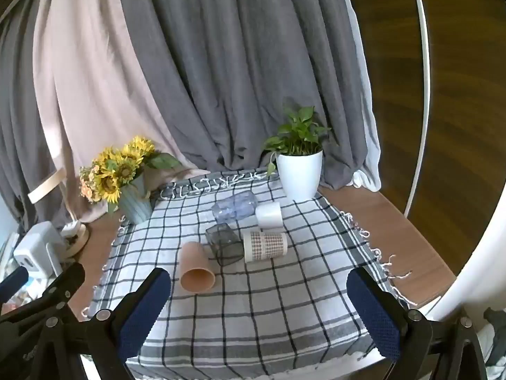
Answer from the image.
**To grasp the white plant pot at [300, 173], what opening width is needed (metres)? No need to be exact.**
0.12

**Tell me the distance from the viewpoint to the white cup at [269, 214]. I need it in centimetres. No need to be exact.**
54

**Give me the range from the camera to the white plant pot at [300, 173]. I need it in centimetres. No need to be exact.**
59

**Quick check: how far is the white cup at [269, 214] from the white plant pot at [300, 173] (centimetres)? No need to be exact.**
15

